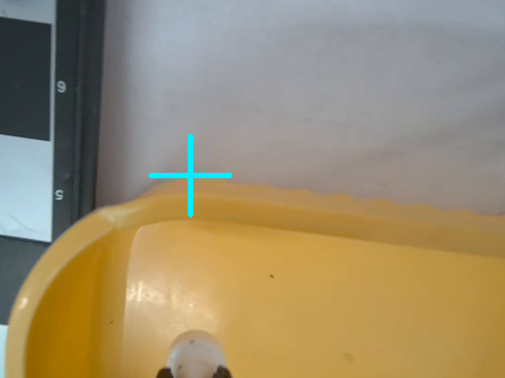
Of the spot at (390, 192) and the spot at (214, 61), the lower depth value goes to the spot at (214, 61).
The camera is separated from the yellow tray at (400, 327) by 0.16 m.
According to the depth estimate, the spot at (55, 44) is 0.10 m from the camera.
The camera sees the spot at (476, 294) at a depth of 0.16 m.
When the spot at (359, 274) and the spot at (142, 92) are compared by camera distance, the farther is the spot at (359, 274).
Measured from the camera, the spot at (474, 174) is 0.15 m away.
